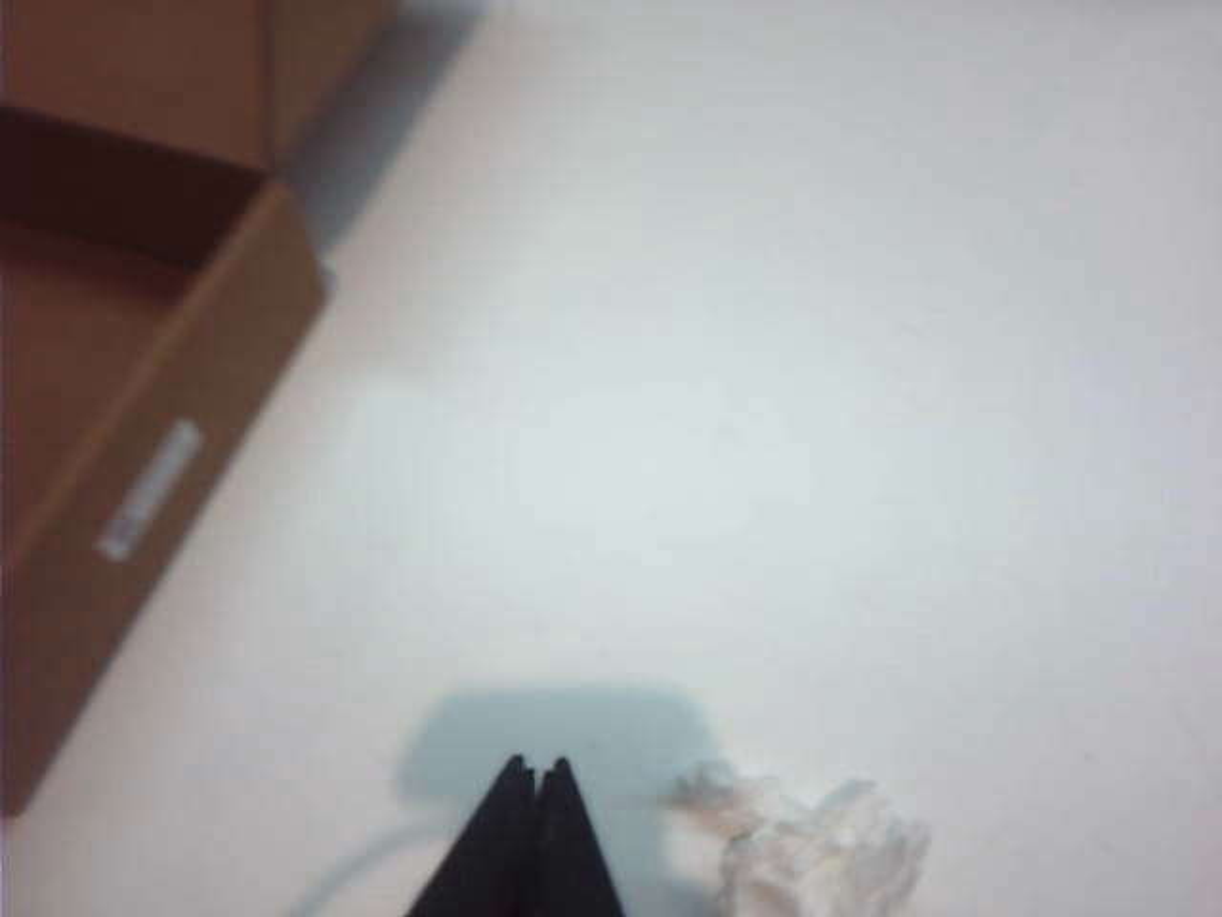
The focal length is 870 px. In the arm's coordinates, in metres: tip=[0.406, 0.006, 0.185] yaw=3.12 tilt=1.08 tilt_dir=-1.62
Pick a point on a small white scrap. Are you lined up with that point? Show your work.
Small white scrap: pixel (842, 858)
Where the gripper would land if it went straight down: (556, 895)
Error right in the image ~ 0.079 m
Error up in the image ~ 0.011 m
Image right, in the arm's axes = (cos(yaw), sin(yaw)) = (cos(3.12), sin(3.12)) = (-1.000, 0.022)
Image up, in the arm's axes = (-sin(yaw), cos(yaw)) = (-0.022, -1.000)
Move = error right * image right + error up * image up = 0.079 * (-1.000, 0.022) + 0.011 * (-0.022, -1.000) = (-0.079, -0.009) m
Goal = tip + move = (0.406, 0.006) + (-0.079, -0.009) = (0.327, -0.003) m
Length of the move = sqrt((-0.079)**2 + (-0.009)**2) = 0.080 m
Lined up (within 0.02 m)? 0.080 >= 0.02, so no
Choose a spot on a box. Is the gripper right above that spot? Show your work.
Box: pixel (163, 291)
Where the gripper would land if it went straight down: (556, 895)
Error right in the image ~ -0.154 m
Error up in the image ~ 0.191 m
Image right, in the arm's axes = (cos(yaw), sin(yaw)) = (cos(3.12), sin(3.12)) = (-1.000, 0.022)
Image up, in the arm's axes = (-sin(yaw), cos(yaw)) = (-0.022, -1.000)
Move = error right * image right + error up * image up = -0.154 * (-1.000, 0.022) + 0.191 * (-0.022, -1.000) = (0.150, -0.194) m
Goal = tip + move = (0.406, 0.006) + (0.150, -0.194) = (0.556, -0.188) m
Length of the move = sqrt(0.150**2 + (-0.194)**2) = 0.245 m
Lined up (within 0.02 m)? 0.245 >= 0.02, so no
